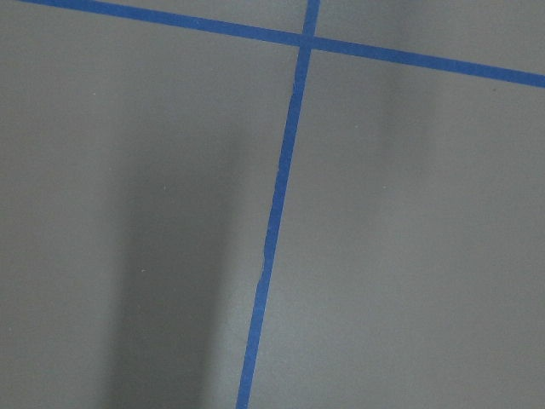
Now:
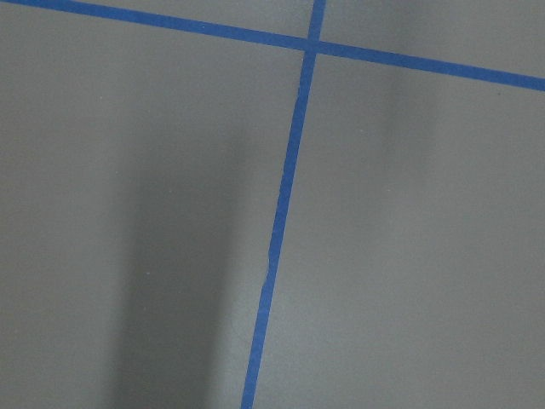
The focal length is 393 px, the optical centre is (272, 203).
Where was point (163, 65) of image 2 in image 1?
[157, 61]
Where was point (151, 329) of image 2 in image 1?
[146, 327]
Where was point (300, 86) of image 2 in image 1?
[295, 82]
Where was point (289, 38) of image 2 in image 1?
[283, 34]
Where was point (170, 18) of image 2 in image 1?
[164, 13]
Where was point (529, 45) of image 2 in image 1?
[525, 41]
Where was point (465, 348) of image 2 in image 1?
[461, 344]
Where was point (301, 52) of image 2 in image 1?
[296, 48]
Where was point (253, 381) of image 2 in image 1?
[248, 378]
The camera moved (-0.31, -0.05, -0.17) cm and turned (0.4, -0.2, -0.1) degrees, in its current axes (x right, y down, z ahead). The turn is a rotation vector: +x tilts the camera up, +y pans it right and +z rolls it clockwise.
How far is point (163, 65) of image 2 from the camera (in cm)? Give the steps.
In image 1: (157, 61)
Lens distortion: small
With the camera's turn undone = (157, 61) rotated by (-0.4, 0.2, 0.1) degrees = (159, 64)
Disparity in x = 159 − 163 = -4 px, too small to triangulate
Depth by eye ≈ 33.5 cm
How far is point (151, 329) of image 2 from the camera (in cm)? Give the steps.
In image 1: (146, 327)
Lens distortion: small
With the camera's turn undone = (146, 327) rotated by (-0.4, 0.2, 0.1) degrees = (147, 330)
Disparity in x = 147 − 151 = -4 px, too small to triangulate
Depth by eye ≈ 34.6 cm
